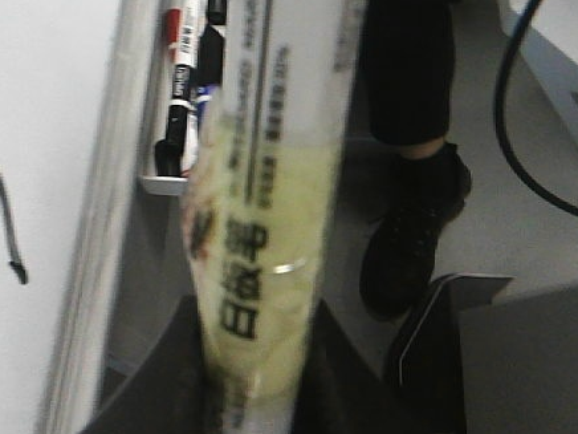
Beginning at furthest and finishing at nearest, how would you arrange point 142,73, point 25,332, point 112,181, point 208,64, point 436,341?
point 436,341
point 208,64
point 142,73
point 112,181
point 25,332

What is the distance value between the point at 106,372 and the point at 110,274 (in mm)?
35

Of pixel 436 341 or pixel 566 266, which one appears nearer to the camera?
pixel 436 341

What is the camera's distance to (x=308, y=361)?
0.300 feet

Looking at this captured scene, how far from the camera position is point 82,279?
239 mm

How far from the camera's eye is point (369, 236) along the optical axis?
3.697 ft

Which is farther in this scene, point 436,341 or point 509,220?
point 509,220

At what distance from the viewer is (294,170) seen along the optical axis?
0.08m

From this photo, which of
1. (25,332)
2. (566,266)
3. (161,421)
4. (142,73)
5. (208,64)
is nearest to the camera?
(161,421)

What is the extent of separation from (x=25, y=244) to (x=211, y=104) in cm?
16.8

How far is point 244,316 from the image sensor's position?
3.43 inches

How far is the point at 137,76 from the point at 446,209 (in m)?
0.87

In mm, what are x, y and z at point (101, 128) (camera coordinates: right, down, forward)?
(-77, -36, 261)

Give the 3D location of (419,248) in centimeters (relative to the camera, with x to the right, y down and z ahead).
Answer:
(20.6, 4.9, 106.0)

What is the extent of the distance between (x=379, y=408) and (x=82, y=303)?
0.18 metres

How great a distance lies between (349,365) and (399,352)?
94.3cm

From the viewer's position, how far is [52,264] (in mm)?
233

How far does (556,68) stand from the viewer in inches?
15.43

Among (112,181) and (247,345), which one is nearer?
(247,345)

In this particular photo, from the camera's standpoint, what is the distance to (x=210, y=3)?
18.71 inches

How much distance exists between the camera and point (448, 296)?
101.0cm

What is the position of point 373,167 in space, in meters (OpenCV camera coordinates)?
(0.149, -0.088, 1.168)
